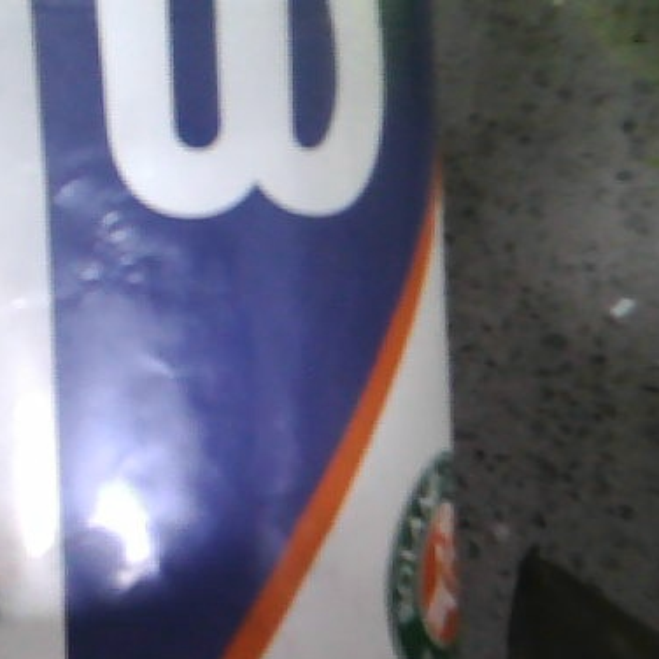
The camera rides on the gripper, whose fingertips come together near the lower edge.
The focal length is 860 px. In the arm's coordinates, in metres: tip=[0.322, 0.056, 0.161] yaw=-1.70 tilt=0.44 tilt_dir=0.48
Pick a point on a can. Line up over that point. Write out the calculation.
Can: pixel (184, 255)
Going straight down, the gripper lands at: (229, 635)
Offset right in the image ≈ 0.005 m (measured in the arm's xy plane; from this camera angle, the point appears left of the landing spot)
Offset up in the image ≈ 0.046 m
Image right, in the arm's axes = (cos(yaw), sin(yaw)) = (cos(-1.70), sin(-1.70)) = (-0.129, -0.992)
Image up, in the arm's axes = (-sin(yaw), cos(yaw)) = (0.992, -0.129)
Move = offset right × image right + offset up × image up = 0.005 × (-0.129, -0.992) + 0.046 × (0.992, -0.129) = (0.045, -0.011) m
New position = tip + move = (0.322, 0.056) + (0.045, -0.011) = (0.367, 0.045) m
Distance to move = √(0.045² + (-0.011)²) = 0.046 m
Already lined up (within 0.02 m)? 0.046 ≥ 0.02, so no
